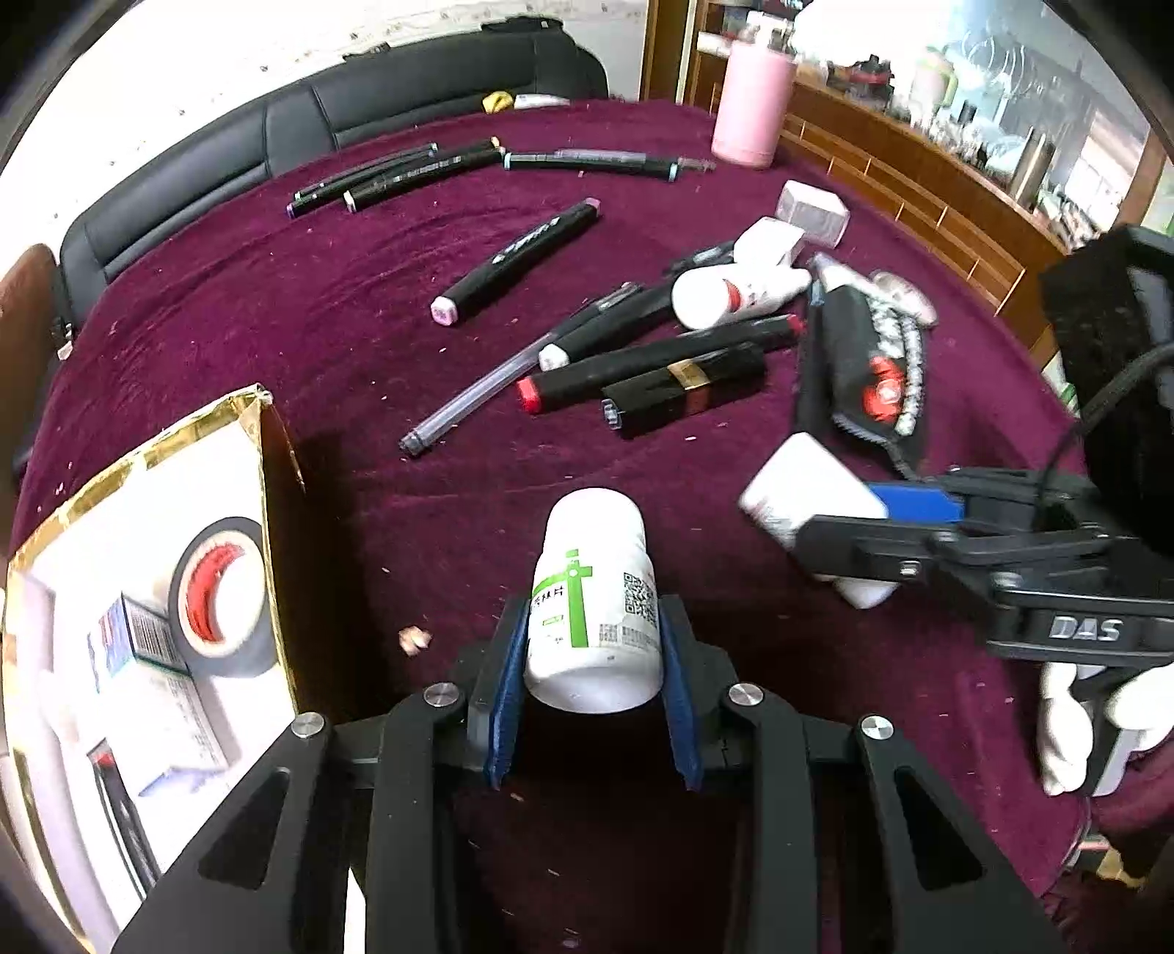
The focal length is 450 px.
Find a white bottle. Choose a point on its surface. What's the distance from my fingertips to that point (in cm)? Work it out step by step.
Where the fingertips would meet: at (587, 614), depth ~ 13.1 cm
White bottle: at (593, 657), depth ~ 9.2 cm
Ahead = object depth - fingertip depth = 9.2 - 13.1 = -3.9 cm
Right of the fingertips ~ 0.1 cm
Down from the fingertips ~ -0.1 cm
Total distance = sqrt(ahead**2 + right**2 + down**2) = sqrt((-3.9)**2 + 0.1**2 + (-0.1)**2) = 3.9 cm
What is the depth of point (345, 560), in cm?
14.1
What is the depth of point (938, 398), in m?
0.200
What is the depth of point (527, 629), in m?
0.107
